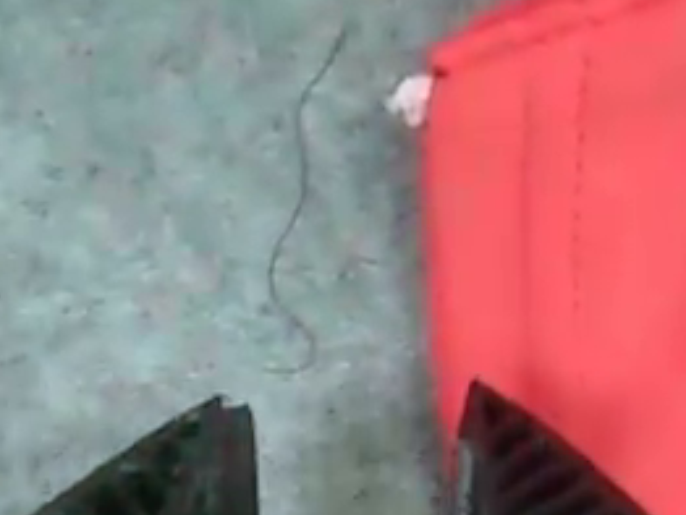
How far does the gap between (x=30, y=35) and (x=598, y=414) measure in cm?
8.2

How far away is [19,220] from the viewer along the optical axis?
144mm

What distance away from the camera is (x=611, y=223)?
144mm

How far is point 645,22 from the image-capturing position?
13.4cm

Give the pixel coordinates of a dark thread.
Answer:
(302,163)

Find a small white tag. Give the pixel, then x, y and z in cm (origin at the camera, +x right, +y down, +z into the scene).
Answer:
[409,98], at (0.8, -1.9, 13.9)

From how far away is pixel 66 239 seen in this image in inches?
5.70

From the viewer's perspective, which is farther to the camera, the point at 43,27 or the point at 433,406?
the point at 433,406

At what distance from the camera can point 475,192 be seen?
14.2cm

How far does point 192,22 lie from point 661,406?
74mm

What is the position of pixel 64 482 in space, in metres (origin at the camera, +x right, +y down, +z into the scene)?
(-0.037, 0.030, 0.159)

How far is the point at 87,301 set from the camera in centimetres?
14.9

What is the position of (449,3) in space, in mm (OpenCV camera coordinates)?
(12, -29, 135)

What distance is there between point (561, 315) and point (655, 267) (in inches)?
0.50

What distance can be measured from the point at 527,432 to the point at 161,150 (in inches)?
2.12

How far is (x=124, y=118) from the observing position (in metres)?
0.139

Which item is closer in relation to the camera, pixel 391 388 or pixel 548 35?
pixel 548 35

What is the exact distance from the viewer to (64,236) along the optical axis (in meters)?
0.145
